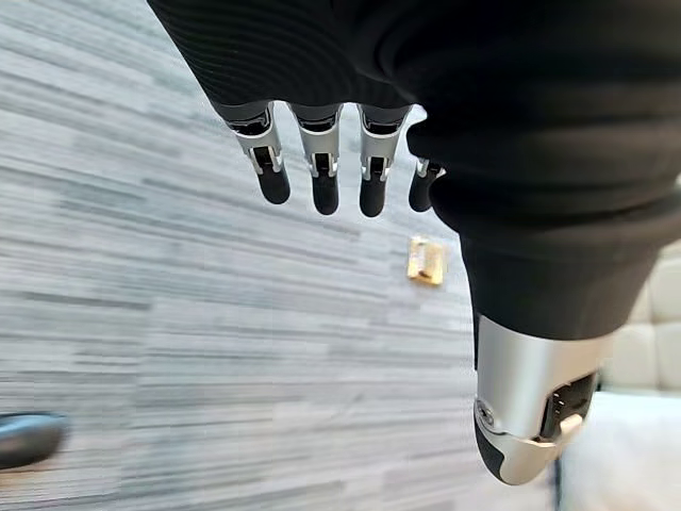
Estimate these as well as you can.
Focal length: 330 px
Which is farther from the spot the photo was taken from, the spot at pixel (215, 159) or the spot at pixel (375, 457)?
spot at pixel (375, 457)
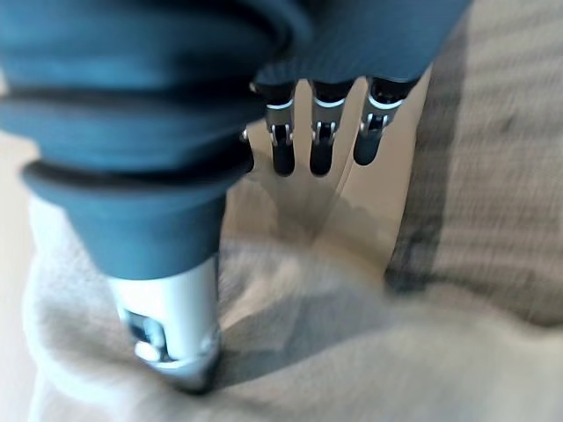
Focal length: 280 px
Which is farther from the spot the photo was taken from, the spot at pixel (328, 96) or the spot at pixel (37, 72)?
spot at pixel (328, 96)
